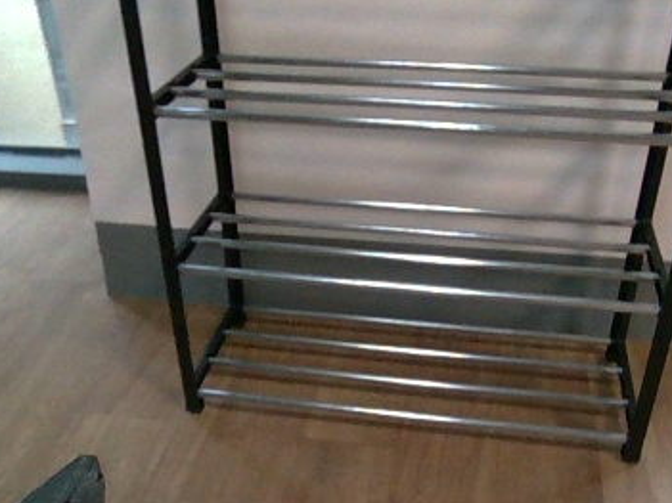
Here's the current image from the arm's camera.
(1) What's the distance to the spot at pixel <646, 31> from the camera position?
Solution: 78 cm from the camera.
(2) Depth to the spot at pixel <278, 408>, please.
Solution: I'd estimate 87 cm.
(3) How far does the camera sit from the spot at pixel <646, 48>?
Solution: Somewhere near 79 cm.
